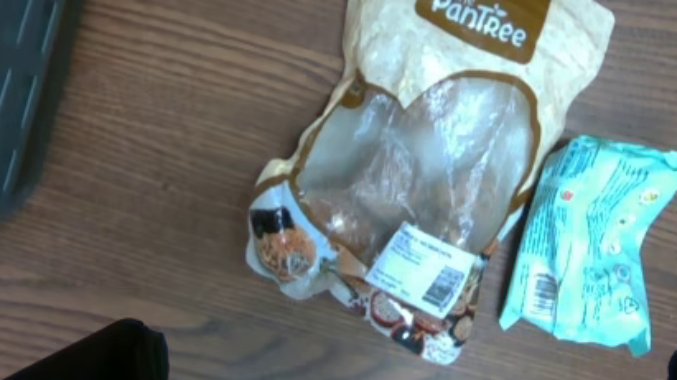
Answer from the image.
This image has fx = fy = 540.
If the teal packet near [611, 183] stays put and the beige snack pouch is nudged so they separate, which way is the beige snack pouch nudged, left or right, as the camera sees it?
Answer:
left
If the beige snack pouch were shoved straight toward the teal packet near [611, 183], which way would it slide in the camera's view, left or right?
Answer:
right
